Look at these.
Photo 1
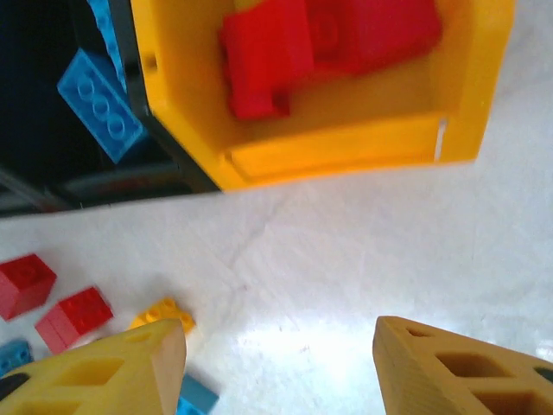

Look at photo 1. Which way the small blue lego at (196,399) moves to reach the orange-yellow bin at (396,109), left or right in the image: right.
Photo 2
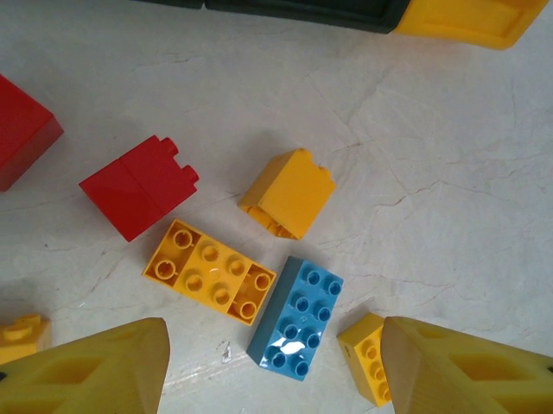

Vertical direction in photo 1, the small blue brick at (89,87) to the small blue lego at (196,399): down.
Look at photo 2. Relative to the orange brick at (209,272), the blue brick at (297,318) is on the right in the image.
